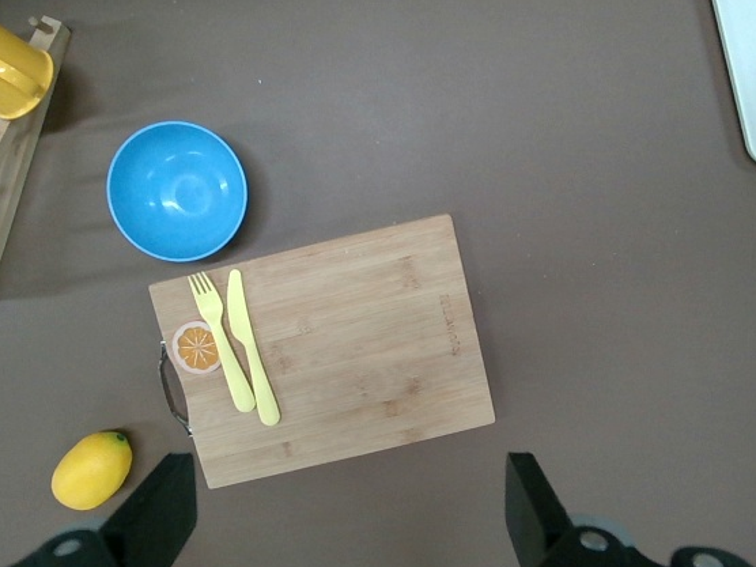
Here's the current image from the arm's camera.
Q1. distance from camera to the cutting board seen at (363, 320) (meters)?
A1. 0.565 m

